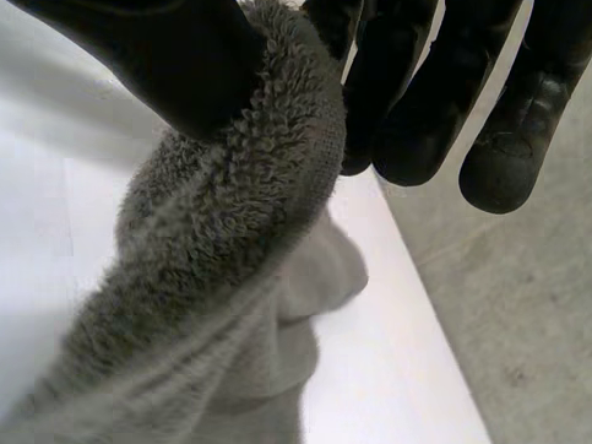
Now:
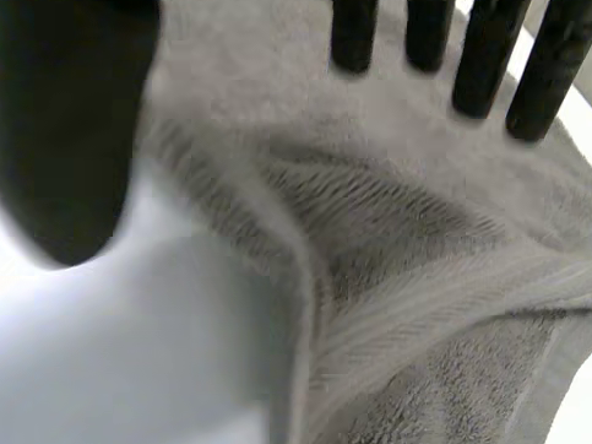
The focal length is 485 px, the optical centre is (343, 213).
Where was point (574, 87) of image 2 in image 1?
[438, 321]
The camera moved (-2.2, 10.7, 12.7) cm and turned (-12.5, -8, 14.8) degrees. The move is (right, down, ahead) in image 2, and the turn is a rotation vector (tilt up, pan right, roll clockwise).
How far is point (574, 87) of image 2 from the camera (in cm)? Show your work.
In image 1: (438, 321)
Lens distortion: small
Corrected for the turn = (438, 321) rotated by (12.5, 8, -14.8) degrees = (519, 179)
Disparity in y = 179 - 87 = 92 px
Pixels from centre = 179 - 213 = -34 px
Depth = (focal length × move down - pixels from centre × move ahead) / disparity = (485 × 10.7 - (-34) × 12.7) / 92 = (5189.5 - (-431.8)) / 92 = 5621.3 / 92 = 61.1 cm
